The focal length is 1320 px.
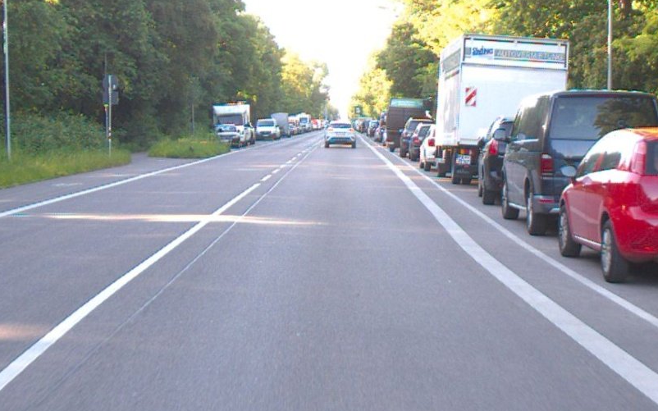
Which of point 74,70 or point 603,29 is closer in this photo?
point 603,29

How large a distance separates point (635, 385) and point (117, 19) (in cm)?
6621

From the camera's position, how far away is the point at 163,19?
7790 cm

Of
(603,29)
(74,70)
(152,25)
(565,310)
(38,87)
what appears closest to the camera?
(565,310)

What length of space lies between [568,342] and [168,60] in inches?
2616

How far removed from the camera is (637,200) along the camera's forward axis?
12853mm

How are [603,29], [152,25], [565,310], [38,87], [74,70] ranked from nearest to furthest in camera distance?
[565,310] < [603,29] < [38,87] < [74,70] < [152,25]

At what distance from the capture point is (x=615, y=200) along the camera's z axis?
1319 cm

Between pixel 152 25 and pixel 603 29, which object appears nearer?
pixel 603 29

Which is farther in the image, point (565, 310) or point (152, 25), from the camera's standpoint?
point (152, 25)

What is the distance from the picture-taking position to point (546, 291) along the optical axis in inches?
488

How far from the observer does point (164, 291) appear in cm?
1202

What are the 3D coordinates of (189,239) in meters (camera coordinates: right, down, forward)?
(-1.79, 0.42, 17.19)

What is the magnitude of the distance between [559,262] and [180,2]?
66.4 meters

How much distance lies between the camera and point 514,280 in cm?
1320

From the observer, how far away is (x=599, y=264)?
1498cm

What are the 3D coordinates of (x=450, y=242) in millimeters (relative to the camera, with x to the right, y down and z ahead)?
(1591, 456, 17343)

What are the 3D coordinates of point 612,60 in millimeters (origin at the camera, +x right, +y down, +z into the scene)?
(9448, -4621, 43987)

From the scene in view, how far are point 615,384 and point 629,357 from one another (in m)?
1.01

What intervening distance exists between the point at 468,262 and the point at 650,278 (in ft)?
7.11

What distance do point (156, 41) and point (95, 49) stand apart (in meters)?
4.25

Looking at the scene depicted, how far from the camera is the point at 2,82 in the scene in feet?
196

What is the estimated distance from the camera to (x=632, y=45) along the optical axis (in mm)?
40655
